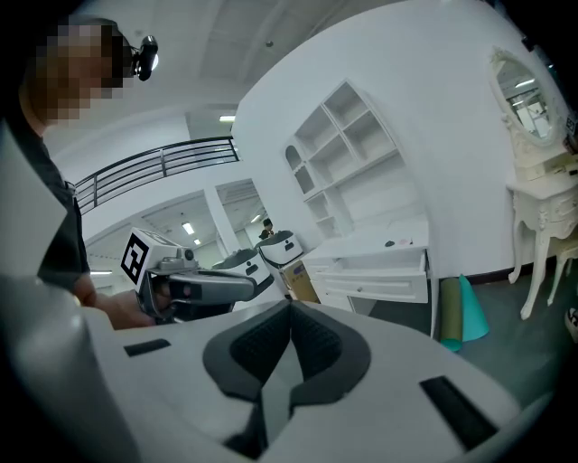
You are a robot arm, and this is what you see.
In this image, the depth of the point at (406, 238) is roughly 0.63m.
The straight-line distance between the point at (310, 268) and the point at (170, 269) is 1.16m.
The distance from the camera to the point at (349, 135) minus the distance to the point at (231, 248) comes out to -1.29m.
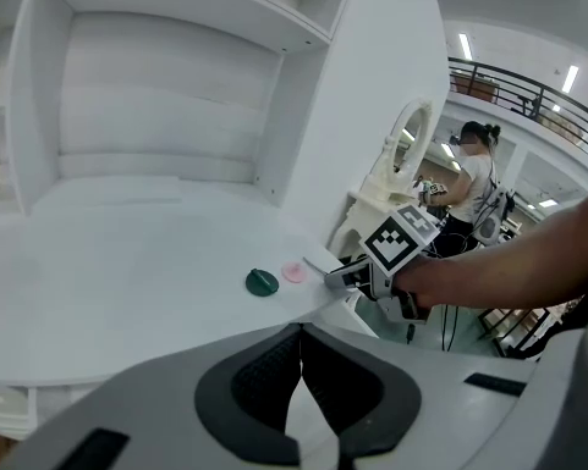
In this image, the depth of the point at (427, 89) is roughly 1.03m.
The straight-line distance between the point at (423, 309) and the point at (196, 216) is 0.48m.
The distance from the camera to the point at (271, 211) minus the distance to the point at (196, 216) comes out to 0.15m.
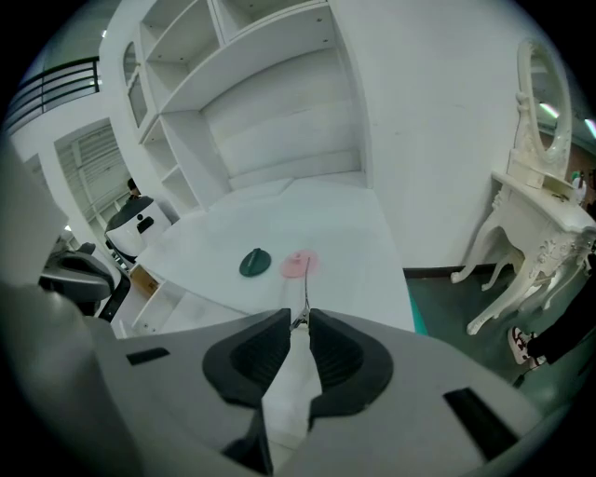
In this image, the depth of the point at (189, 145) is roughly 0.48m.
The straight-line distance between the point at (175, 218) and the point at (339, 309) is 1.62m.
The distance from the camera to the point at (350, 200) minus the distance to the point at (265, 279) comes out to 0.13m.
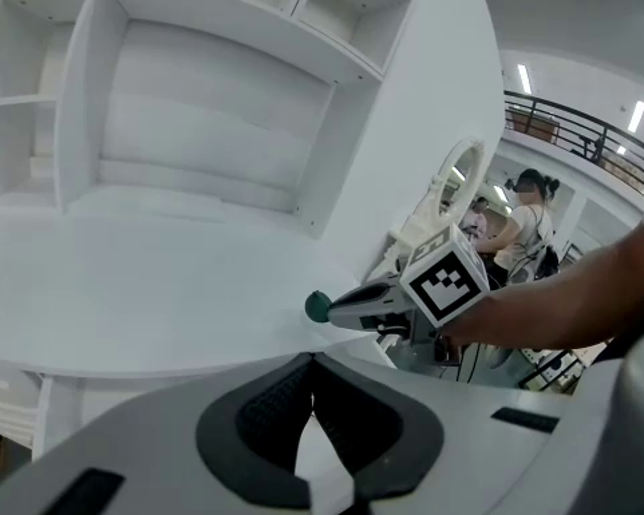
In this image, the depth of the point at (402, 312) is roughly 0.21m.
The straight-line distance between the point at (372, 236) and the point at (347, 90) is 0.80m.
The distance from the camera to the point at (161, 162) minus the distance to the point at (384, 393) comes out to 0.41m.
